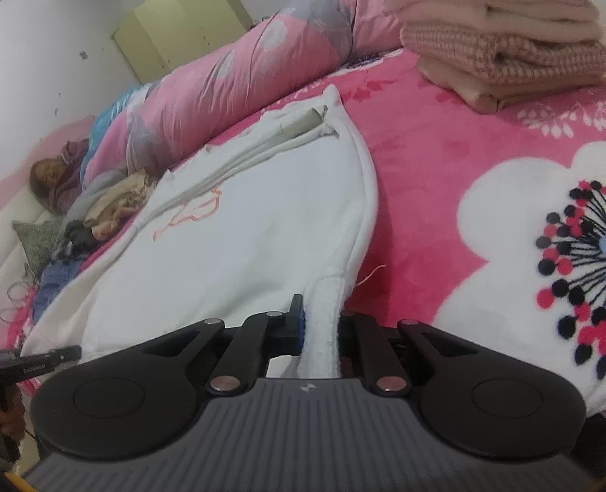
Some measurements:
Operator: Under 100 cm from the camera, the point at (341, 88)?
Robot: yep
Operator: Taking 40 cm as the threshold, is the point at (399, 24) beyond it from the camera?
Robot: yep
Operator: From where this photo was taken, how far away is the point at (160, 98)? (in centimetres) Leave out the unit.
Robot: 66.6
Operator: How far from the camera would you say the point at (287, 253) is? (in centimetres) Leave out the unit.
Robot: 19.2
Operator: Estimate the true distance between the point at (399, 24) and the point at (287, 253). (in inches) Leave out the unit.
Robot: 30.8
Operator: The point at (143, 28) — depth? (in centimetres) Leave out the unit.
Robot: 156.3
